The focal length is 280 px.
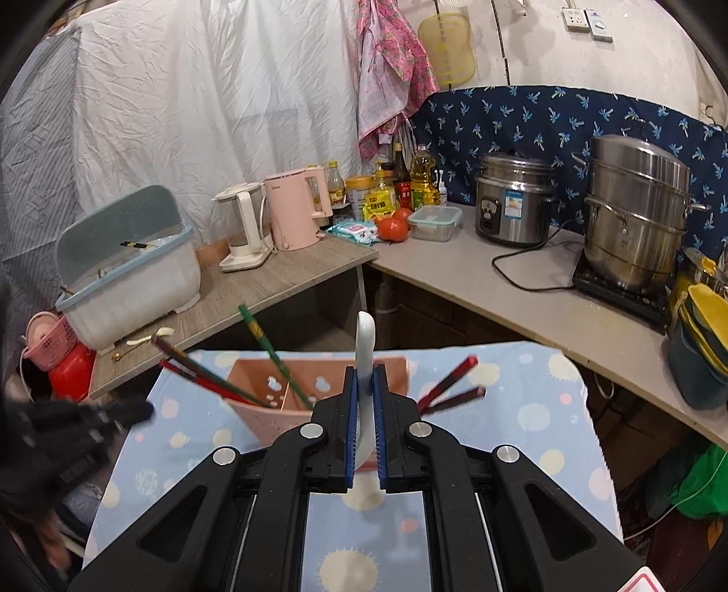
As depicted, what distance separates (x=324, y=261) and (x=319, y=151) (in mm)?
510

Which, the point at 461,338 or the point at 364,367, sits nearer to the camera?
the point at 364,367

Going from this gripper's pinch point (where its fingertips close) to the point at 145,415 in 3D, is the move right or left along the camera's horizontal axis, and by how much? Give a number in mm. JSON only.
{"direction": "left", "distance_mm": 159}

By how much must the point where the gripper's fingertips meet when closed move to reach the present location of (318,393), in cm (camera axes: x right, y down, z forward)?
(-5.6, 6.5, 18.5)

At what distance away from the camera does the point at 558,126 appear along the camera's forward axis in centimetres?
61.9

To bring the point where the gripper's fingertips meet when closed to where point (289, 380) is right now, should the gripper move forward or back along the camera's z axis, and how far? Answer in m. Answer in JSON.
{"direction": "forward", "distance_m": 0.156}

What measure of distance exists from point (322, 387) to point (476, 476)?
26.2cm

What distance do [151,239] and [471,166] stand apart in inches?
46.41

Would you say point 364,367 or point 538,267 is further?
point 538,267

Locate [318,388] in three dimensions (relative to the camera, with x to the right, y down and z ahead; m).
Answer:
(-0.054, 0.093, 0.309)

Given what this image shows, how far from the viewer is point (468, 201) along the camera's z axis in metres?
1.14

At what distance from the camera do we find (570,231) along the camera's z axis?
2.699ft

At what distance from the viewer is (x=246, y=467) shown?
6.7cm

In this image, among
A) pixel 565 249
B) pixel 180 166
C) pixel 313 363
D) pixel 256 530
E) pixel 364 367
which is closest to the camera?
pixel 256 530

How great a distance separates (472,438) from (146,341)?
0.66 m

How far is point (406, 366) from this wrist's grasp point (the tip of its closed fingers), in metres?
0.14

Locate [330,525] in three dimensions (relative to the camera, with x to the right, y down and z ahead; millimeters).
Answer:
(-41, 251, 250)

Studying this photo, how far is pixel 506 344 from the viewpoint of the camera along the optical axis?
0.44 m

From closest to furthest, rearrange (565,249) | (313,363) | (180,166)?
(313,363), (180,166), (565,249)

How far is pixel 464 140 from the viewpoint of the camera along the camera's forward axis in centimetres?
95.4

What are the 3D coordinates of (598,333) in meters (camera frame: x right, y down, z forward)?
(0.446, 0.052, 0.404)

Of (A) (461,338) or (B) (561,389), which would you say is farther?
(A) (461,338)

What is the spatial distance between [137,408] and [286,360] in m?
0.17

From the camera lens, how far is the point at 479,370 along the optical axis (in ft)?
1.33

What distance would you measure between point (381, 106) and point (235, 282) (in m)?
0.90

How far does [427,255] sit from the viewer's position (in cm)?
74.3

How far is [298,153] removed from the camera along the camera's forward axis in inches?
34.98
